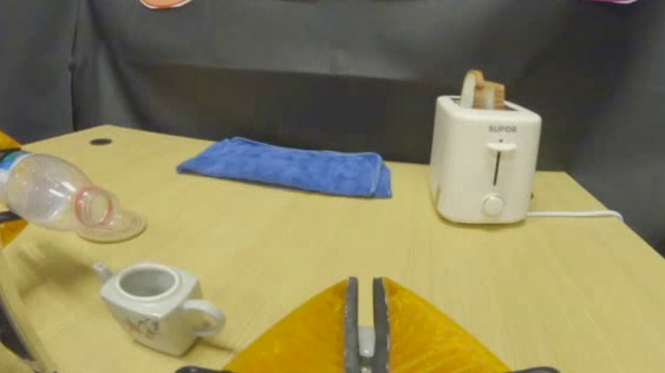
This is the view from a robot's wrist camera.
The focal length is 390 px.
[request] How far back from the lens is the teapot near (157, 305)?
[reply] 0.223m.
[request] how far is the blue cloth near (285, 167) from the teapot near (157, 305) in real life
[reply] 0.472m.
[request] How far does the camera sit from the blue cloth near (285, 167)?
[reply] 0.676m.
